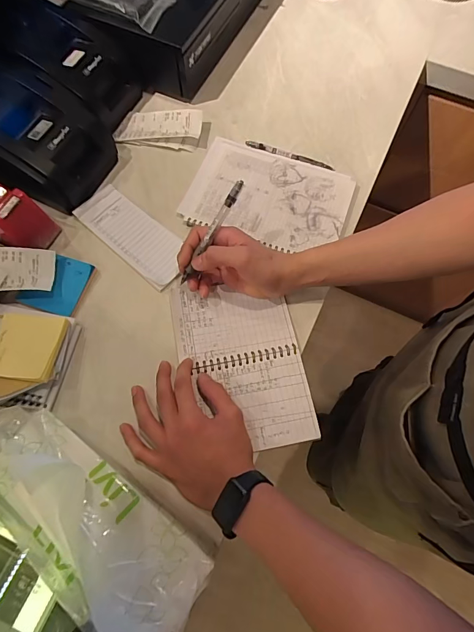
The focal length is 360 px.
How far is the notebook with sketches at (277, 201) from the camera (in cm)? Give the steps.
Edges: (192, 180), (344, 225)
Actual size across the line of sight ≈ 22.6 cm
Size in the image = √((344 − 192)² + (225 − 180)²) = 159 px
Distance = focal length × actual size / size in the image = 360 × 22.6 / 159 = 51.2 cm
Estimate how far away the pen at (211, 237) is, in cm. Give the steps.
Edges: (241, 180), (182, 284)
Actual size across the line of sight ≈ 13.9 cm
Size in the image = √((241 − 182)² + (284 − 180)²) = 120 px
Distance = focal length × actual size / size in the image = 360 × 13.9 / 120 = 41.7 cm
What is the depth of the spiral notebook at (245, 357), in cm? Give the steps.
Edges: (220, 287), (260, 452)
Actual size across the line of sight ≈ 20.3 cm
Size in the image = √((260 − 220)² + (452 − 287)²) = 170 px
Distance = focal length × actual size / size in the image = 360 × 20.3 / 170 = 43.0 cm
